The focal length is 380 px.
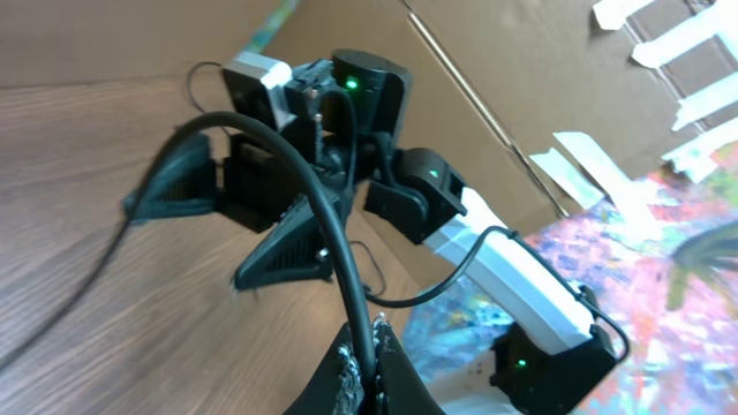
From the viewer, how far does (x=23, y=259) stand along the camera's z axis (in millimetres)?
466

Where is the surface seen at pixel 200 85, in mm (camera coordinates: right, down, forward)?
(-403, -289, 882)

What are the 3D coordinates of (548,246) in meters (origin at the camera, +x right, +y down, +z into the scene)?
(0.440, 0.094, 0.922)

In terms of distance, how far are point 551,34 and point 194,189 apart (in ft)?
2.532

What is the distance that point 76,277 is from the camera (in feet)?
1.629

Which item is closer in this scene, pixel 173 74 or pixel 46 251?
pixel 46 251

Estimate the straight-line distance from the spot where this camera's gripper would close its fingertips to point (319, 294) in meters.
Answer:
0.729

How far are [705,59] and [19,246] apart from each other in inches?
44.51

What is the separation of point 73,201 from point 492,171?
824 mm

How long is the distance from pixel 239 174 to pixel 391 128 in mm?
129

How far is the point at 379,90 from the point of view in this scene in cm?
30.2

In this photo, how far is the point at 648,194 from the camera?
0.803 meters

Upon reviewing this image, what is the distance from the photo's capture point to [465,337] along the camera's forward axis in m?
1.116

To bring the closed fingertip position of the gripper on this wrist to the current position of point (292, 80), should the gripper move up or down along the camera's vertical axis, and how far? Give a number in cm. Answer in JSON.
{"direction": "up", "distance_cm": 11.4}

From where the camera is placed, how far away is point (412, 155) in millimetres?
333

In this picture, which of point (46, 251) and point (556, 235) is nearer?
point (46, 251)

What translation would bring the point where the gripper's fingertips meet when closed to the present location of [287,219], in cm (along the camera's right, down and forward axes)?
(-4.8, -2.7, 12.7)

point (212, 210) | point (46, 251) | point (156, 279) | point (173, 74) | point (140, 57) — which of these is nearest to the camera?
point (212, 210)

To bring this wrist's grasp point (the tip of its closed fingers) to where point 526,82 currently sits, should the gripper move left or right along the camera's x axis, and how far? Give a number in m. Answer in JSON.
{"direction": "right", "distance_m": 0.339}

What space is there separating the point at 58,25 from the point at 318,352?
669 millimetres

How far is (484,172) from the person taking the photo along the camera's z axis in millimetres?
919

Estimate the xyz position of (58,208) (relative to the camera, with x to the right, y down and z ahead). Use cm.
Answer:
(-44.2, 0.0, 52.5)

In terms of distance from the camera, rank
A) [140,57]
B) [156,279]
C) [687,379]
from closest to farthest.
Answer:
[156,279]
[140,57]
[687,379]

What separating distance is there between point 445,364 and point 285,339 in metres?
0.662

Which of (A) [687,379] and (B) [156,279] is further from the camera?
(A) [687,379]

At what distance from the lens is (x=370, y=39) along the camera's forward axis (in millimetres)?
898

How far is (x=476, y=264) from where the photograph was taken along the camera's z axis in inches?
13.47
